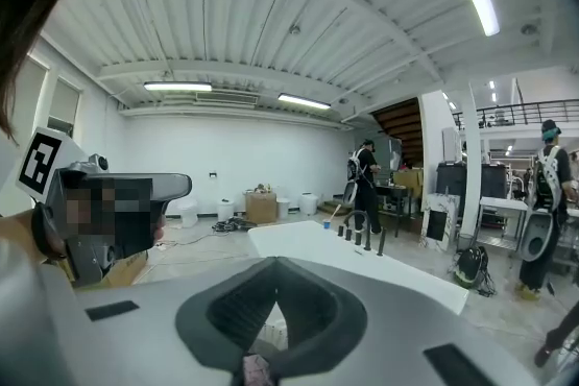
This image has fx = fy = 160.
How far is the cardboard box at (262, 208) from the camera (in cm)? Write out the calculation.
Physical size ≈ 63.9 cm
Edge pixels: (246, 208), (276, 208)
Apparent size = 276 − 246 = 30 px
Depth = focal length × physical size / apparent size = 160 × 63.9 / 30 = 340.8 cm
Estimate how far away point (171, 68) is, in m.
1.782
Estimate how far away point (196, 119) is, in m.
3.379
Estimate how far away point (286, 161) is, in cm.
419.0
